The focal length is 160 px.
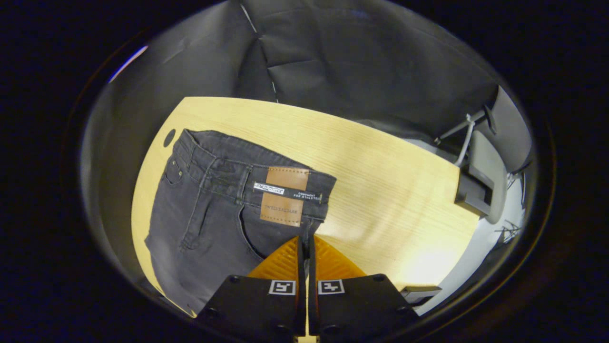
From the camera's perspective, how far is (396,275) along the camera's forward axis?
114 mm

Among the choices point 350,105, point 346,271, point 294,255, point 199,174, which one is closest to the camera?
point 346,271

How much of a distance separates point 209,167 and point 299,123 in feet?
0.434

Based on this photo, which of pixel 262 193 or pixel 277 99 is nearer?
pixel 262 193

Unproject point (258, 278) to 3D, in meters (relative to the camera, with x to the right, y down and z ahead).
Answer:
(-0.026, 0.065, 0.063)

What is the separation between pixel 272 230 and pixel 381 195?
4.68 inches

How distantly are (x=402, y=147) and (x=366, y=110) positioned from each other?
2.255 feet

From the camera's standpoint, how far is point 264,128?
0.594 ft

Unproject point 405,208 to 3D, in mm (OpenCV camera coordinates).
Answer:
(105, 39, 132)

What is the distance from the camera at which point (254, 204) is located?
154 millimetres

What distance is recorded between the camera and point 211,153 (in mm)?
177

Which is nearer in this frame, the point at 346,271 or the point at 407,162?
the point at 346,271

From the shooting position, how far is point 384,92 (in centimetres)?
55.1

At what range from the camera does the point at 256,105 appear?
0.196 meters

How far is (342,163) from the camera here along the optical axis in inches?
6.07

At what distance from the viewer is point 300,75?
555 mm

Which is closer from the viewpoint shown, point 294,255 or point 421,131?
point 294,255

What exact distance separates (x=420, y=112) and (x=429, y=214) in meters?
0.792

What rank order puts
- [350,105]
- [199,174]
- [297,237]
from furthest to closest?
1. [350,105]
2. [199,174]
3. [297,237]

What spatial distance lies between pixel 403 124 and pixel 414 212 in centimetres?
83.2

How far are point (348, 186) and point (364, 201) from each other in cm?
2.3

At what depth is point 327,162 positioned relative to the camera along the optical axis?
0.516ft

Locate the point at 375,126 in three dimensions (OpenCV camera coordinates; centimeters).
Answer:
(40.2, -31.4, 76.9)
